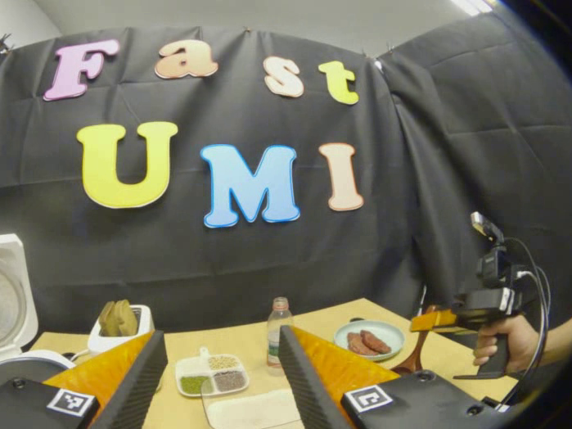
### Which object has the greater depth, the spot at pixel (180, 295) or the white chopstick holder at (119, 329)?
spot at pixel (180, 295)

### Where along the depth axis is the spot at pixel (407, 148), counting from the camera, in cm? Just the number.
112.1

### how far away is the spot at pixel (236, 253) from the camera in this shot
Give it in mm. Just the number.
892

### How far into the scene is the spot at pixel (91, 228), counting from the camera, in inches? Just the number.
26.3

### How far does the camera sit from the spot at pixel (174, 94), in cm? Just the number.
80.5

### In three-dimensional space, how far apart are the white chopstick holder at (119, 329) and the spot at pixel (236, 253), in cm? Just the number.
51.0

